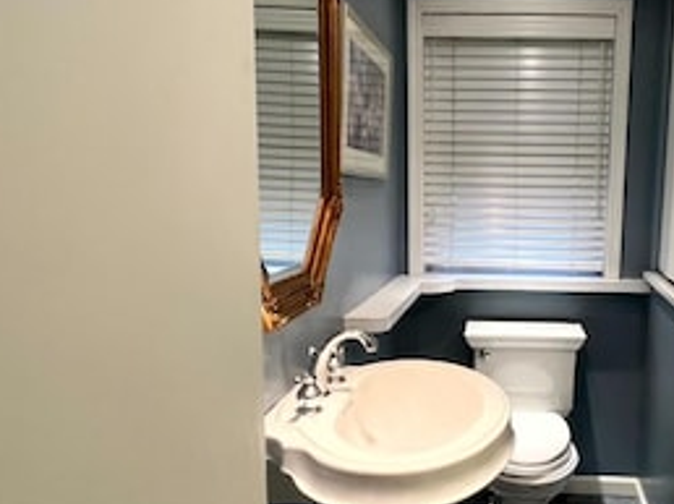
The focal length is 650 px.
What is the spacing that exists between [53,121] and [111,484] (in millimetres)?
287

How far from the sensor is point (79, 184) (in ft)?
1.81

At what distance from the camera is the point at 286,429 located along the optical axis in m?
1.29

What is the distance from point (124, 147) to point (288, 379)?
3.29ft

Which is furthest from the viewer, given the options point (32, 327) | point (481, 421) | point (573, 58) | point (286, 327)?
point (573, 58)

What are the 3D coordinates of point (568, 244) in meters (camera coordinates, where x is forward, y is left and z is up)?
(2.62, -1.00, 0.03)

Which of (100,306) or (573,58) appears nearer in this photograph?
(100,306)

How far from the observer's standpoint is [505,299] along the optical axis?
2656 mm

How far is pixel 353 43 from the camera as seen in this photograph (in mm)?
1907

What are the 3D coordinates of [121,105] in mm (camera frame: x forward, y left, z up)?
(589, 157, 113)

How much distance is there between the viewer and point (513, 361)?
247 centimetres

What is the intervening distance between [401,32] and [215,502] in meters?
2.22

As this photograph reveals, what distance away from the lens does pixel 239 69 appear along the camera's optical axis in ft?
2.61

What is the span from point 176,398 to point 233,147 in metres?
0.28

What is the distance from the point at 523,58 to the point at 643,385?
1461 millimetres

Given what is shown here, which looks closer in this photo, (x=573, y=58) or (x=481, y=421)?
(x=481, y=421)

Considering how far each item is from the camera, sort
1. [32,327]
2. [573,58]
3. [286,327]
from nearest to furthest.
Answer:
1. [32,327]
2. [286,327]
3. [573,58]

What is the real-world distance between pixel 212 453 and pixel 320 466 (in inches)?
18.1

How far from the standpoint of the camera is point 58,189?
1.74 ft

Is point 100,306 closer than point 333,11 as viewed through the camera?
Yes

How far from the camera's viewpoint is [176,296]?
0.68 m

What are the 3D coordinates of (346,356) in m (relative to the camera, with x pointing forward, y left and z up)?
(2.06, -0.06, -0.33)

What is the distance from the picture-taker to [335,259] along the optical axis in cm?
187
